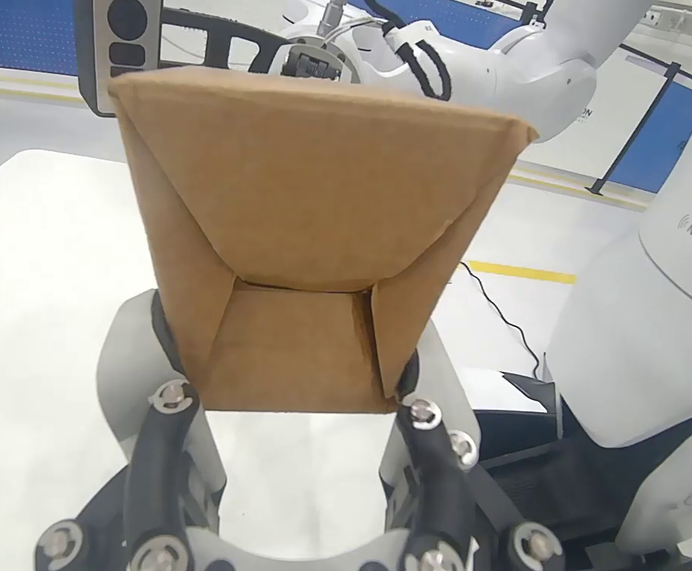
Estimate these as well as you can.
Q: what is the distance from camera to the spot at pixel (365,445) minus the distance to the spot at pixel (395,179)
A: 0.250 m
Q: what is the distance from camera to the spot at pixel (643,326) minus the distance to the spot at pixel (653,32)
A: -3.380 m
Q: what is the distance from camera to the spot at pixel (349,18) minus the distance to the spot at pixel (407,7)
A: -2.382 m
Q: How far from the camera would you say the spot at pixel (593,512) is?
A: 0.590 m
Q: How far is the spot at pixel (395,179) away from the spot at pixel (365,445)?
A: 0.303 m
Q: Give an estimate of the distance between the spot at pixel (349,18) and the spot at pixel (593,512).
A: 0.760 m
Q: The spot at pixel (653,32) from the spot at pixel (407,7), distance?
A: 2.802 m
